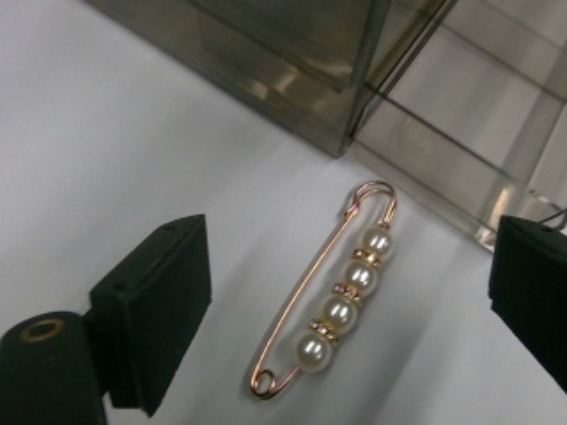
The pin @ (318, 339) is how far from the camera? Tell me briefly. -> 108 millimetres, roughly.
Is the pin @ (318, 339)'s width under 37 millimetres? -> yes
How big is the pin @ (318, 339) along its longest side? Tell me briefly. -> Around 76 millimetres long.
